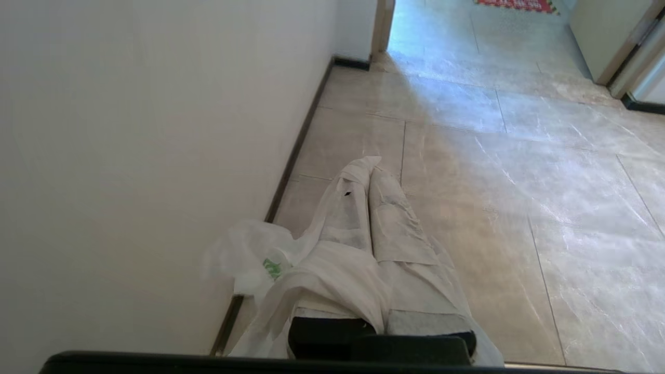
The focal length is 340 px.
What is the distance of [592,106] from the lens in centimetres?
150.2

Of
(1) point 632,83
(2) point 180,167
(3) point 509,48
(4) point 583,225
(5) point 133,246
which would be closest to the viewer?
(5) point 133,246

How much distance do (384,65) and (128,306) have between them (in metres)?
1.543

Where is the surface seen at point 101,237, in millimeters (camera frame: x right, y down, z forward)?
(-238, 47, 345)

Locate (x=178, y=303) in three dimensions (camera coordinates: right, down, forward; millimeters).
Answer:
(-245, 178, 537)

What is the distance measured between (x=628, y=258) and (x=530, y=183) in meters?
0.336

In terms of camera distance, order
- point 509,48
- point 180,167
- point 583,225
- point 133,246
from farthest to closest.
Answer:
point 509,48
point 583,225
point 180,167
point 133,246

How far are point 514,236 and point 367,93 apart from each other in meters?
0.835

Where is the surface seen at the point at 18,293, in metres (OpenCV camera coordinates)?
(-0.252, 0.082, 0.270)

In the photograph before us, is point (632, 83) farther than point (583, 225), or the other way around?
point (632, 83)

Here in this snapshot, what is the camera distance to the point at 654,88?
1.427 m

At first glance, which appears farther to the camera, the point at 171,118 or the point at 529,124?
the point at 529,124

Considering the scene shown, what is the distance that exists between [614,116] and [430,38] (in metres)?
0.977

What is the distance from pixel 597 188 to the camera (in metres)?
1.141

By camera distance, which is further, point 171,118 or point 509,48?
point 509,48

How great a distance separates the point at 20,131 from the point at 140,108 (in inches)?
5.08

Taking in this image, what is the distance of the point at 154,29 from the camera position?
0.365 m

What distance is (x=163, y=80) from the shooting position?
1.299ft

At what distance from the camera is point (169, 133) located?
16.84 inches

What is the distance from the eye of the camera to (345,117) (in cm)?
134.1

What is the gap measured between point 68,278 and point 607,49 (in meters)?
2.195

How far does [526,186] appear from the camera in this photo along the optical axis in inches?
44.49

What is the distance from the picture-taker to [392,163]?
117.6 cm
